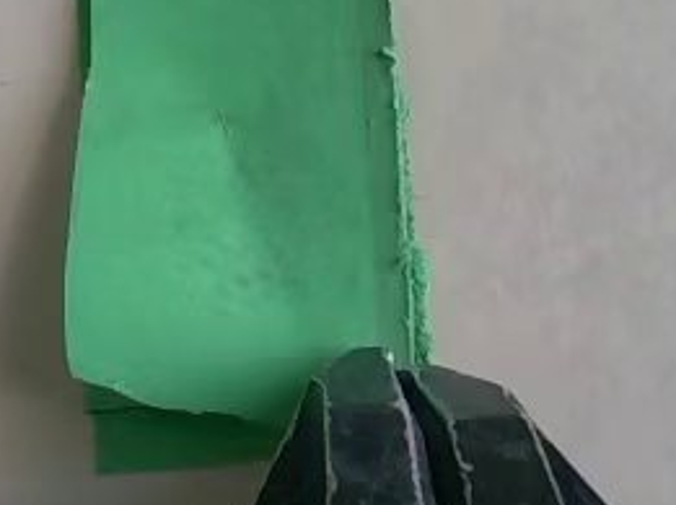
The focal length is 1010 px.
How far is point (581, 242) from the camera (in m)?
0.112
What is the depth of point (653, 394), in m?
0.105
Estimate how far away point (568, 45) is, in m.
0.121
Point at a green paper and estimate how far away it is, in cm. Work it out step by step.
Pixel: (242, 249)
Edges: (88, 65), (393, 45)
Size in the image = sqrt((393 - 88)^2 + (65 - 45)^2) = 306 px
True size ≈ 3.6 cm
Depth = focal length * true size / size in the image = 1010 * 3.6 / 306 = 11.9 cm
